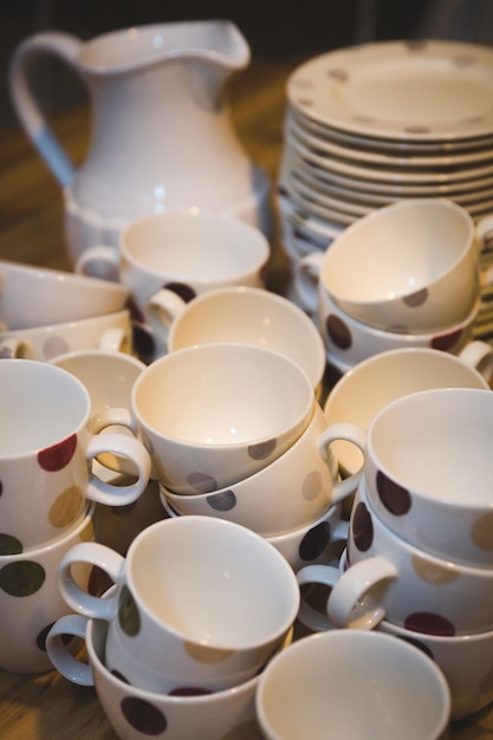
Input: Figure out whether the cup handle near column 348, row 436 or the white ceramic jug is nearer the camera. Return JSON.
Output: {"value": "cup handle"}
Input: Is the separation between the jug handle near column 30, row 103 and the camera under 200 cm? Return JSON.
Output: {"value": true}
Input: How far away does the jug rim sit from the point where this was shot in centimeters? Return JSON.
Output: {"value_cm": 109.1}
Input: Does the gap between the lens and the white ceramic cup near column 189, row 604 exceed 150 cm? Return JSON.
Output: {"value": false}
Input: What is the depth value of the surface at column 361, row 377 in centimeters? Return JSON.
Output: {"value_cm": 87.9}
